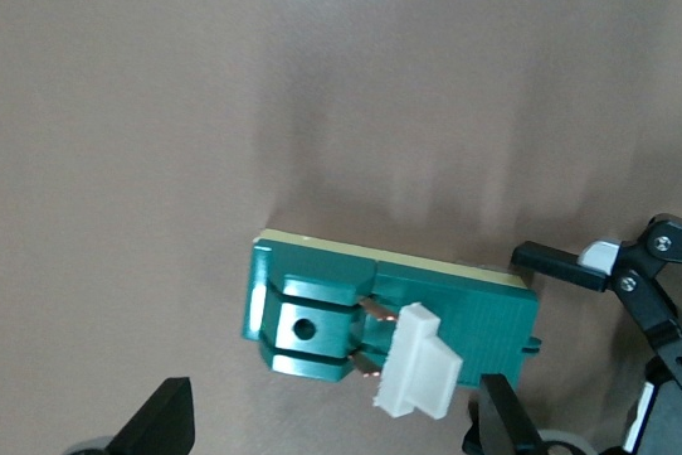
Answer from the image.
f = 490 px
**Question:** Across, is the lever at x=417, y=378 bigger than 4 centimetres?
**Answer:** No.

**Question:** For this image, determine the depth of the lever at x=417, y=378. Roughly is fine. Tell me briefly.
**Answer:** In this image, the depth of the lever at x=417, y=378 is roughly 16 centimetres.

